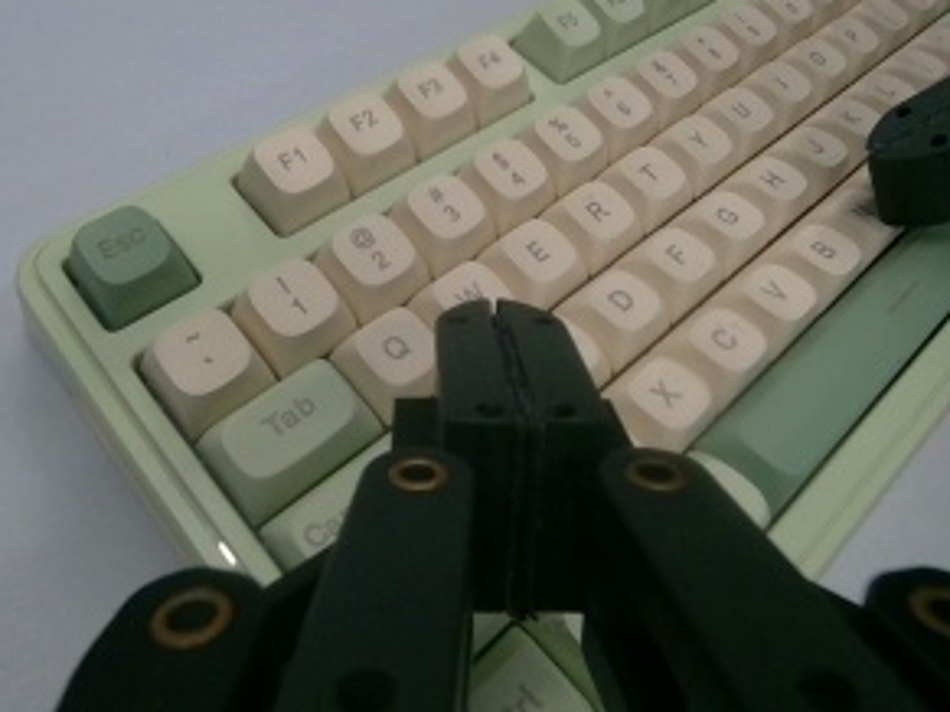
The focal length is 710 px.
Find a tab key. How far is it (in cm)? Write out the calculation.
Pixel: (288, 422)
Endpoints: (222, 487), (355, 392)
Span in pixels = √((355 - 222)² + (487 - 392)²) = 163 px
Actual span ≈ 2.7 cm
Distance from the camera = focal length × actual span / span in pixels = 710 × 2.7 / 163 = 11.8 cm
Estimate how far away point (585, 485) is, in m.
0.072
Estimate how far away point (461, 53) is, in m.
0.168
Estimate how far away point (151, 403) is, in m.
0.124
